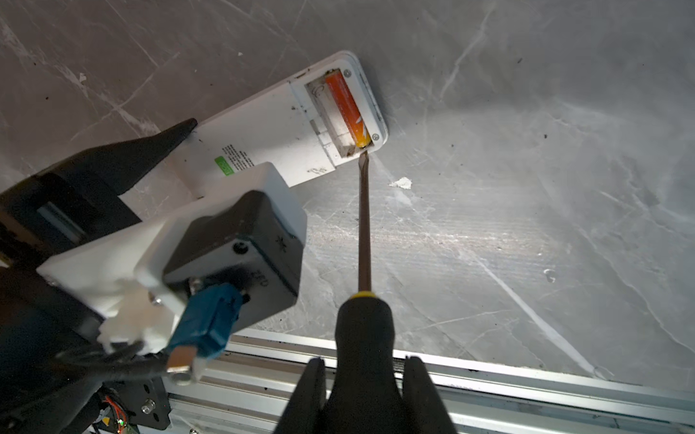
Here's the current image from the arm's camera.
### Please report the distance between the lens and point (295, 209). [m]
~0.131 m

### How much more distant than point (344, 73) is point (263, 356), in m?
~0.134 m

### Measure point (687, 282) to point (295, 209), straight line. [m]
~0.215 m

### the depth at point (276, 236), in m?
~0.106 m

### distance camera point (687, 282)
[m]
~0.172 m

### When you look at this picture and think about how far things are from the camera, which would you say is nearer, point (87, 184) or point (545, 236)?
point (87, 184)

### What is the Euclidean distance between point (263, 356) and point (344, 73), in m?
~0.242 m

